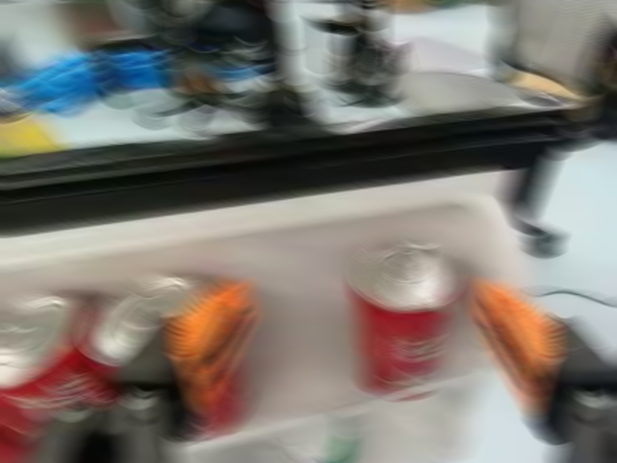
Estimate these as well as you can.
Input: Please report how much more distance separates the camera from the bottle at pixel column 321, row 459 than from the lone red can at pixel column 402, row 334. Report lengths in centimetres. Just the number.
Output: 10
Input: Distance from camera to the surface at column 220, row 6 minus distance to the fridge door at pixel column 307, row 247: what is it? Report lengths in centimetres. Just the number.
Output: 168
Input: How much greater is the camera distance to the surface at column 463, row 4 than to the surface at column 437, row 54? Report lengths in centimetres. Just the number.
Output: 241
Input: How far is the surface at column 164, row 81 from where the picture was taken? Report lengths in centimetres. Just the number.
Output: 300
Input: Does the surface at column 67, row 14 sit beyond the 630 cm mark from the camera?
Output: no
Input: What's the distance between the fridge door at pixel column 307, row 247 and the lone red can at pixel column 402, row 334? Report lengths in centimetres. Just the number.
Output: 7
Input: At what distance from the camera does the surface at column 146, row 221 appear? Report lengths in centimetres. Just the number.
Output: 19
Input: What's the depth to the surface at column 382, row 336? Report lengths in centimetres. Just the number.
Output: 19
